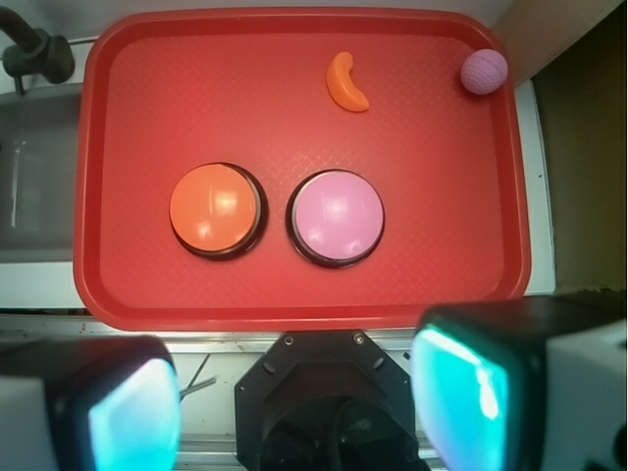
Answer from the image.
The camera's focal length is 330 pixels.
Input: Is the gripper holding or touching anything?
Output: No, the gripper is open and isn't holding or touching anything.
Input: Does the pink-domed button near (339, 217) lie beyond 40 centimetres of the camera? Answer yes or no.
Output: No.
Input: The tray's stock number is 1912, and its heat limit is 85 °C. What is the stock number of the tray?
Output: The tray's stock number is 1912.
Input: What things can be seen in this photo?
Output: Tray, two round domed buttons, curved orange piece, dimpled ball, part of a sink and faucet, gripper
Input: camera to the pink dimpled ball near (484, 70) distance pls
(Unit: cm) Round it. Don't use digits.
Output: Twenty-eight centimetres.
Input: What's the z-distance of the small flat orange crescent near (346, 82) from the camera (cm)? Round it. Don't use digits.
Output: Thirty centimetres.
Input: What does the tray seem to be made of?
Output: Molded plastic
